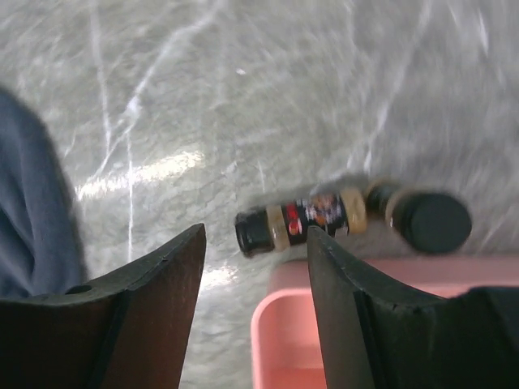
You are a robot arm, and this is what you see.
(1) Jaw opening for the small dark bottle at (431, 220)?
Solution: 33 millimeters
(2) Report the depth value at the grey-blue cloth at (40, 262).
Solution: 282 millimeters
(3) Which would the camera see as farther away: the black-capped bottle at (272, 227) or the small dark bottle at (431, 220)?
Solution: the black-capped bottle
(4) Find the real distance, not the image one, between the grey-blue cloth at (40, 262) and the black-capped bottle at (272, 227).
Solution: 212 millimeters
